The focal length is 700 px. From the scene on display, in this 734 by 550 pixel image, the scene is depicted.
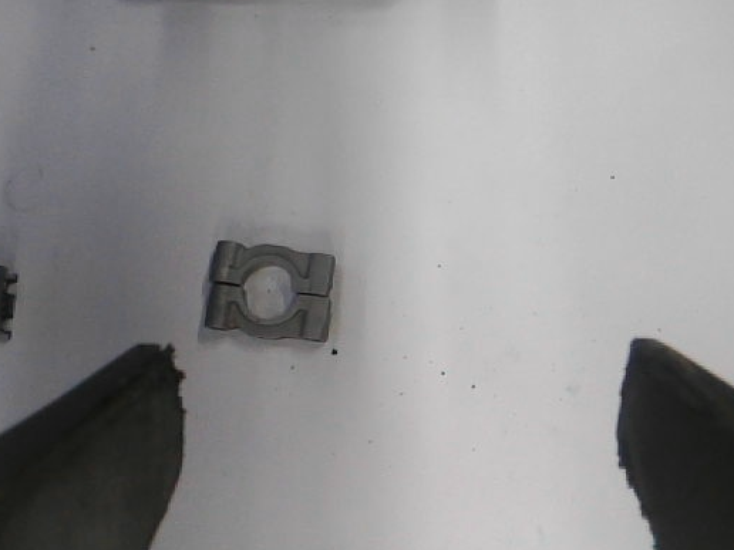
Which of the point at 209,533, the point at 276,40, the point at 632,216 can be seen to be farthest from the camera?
the point at 276,40

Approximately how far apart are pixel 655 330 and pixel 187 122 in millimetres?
234

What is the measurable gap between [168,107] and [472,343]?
181 millimetres

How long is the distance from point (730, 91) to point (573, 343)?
0.148 m

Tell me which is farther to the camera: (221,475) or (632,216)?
(632,216)

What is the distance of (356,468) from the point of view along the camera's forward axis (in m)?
0.296

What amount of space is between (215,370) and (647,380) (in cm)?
23.2

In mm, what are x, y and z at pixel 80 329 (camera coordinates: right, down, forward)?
(-124, 23, 311)

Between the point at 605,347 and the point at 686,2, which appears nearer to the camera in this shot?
the point at 605,347

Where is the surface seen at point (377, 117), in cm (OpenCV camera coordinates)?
(0.5, -7.6, 33.0)

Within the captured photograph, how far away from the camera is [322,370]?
30.5cm

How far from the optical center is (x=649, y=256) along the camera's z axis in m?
0.313

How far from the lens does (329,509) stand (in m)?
0.293

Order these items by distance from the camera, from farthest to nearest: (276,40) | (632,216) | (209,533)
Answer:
(276,40)
(632,216)
(209,533)

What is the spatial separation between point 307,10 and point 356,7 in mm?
24

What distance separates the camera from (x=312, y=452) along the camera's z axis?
0.298 m

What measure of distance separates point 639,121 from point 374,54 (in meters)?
0.132

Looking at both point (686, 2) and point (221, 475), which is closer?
point (221, 475)

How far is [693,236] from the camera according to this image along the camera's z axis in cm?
31.4

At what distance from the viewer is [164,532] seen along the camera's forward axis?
0.960ft

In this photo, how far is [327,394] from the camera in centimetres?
30.3

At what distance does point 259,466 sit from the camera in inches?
11.69

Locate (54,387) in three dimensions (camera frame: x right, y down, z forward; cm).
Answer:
(-13.1, 4.7, 30.5)
